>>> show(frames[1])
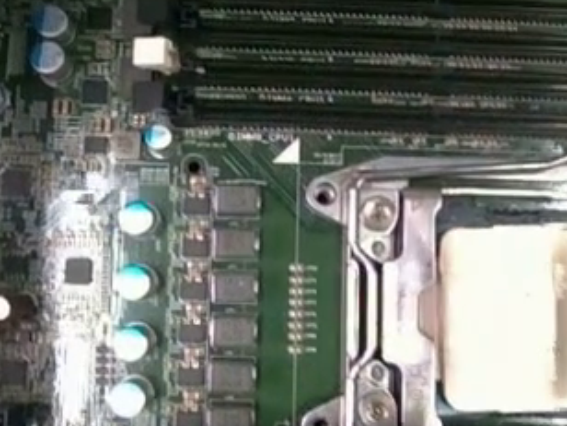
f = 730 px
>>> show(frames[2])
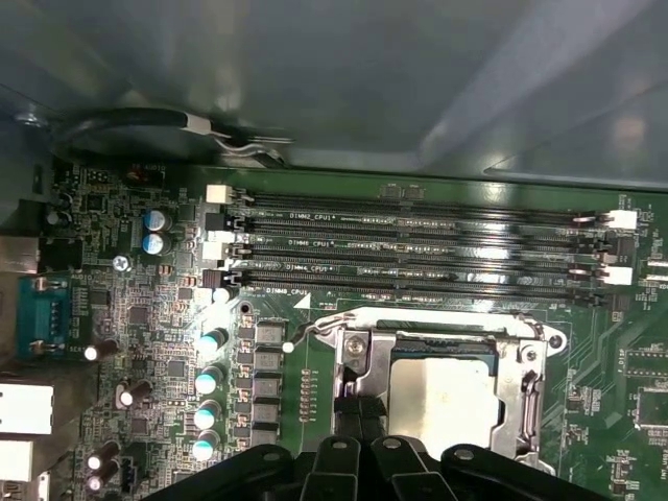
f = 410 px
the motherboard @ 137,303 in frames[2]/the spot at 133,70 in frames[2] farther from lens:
the motherboard @ 137,303 in frames[2]
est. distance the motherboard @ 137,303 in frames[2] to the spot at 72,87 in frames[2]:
0.095 meters
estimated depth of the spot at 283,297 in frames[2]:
0.168 meters
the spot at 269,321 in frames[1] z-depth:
0.180 meters
